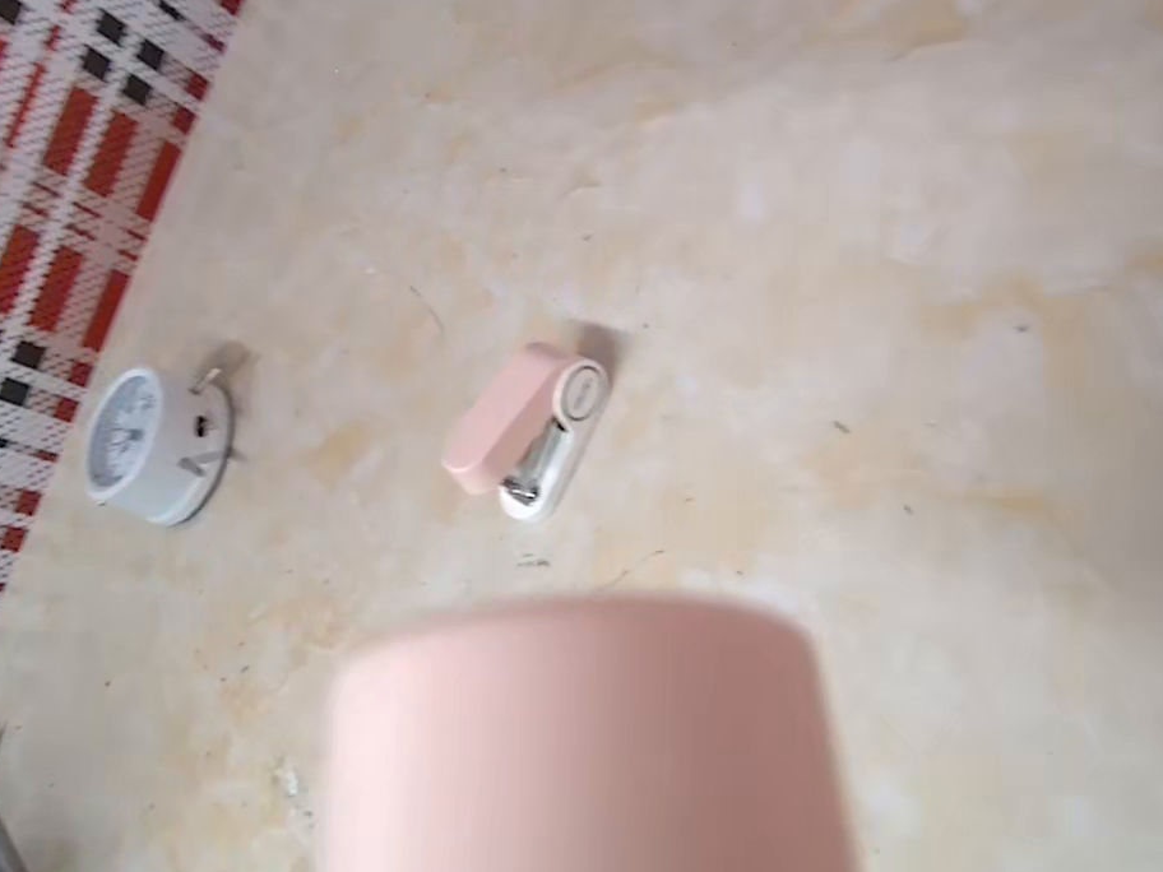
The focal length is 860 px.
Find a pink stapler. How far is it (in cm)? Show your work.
Position in the image: (515, 445)
Edge pixels: (493, 489), (565, 352)
Size in the image = √((565 - 493)² + (489 - 352)²) = 155 px
True size ≈ 5.6 cm
Depth = focal length × true size / size in the image = 860 × 5.6 / 155 = 31.1 cm
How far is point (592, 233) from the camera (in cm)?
37.4
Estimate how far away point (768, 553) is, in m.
0.28
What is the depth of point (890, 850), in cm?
23.4
